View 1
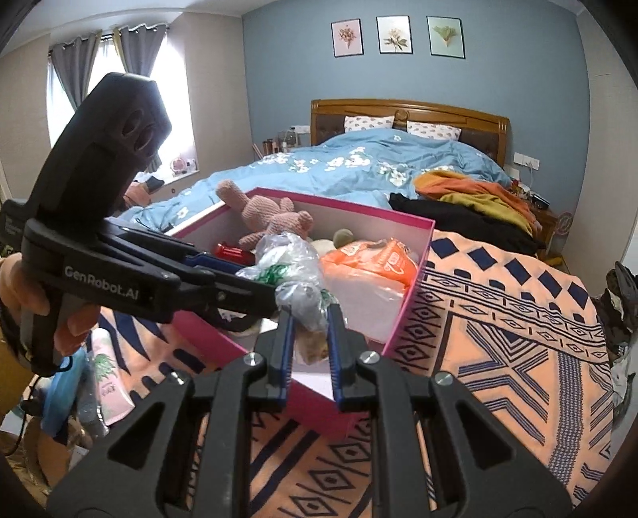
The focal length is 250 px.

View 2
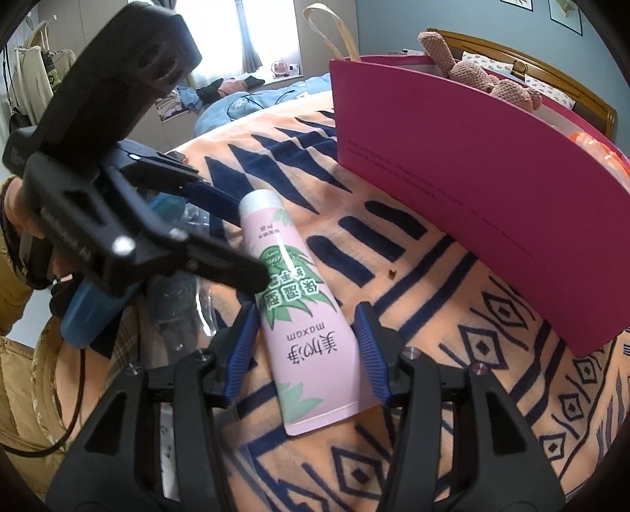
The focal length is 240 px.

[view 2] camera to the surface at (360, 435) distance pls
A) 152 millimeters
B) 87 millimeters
B)
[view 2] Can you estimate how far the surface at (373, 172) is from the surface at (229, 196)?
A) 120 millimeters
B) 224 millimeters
A)
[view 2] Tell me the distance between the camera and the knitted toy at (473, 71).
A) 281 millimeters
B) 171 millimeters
B)
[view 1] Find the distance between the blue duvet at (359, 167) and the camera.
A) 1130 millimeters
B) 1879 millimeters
A)
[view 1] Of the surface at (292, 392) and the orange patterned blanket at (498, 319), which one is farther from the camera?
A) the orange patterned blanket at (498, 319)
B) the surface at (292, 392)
A)
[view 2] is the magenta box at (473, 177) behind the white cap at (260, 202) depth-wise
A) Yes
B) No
B)
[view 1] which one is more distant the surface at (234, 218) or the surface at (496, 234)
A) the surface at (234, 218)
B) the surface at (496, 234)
B)
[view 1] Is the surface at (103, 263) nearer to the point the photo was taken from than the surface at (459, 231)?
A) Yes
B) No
A)
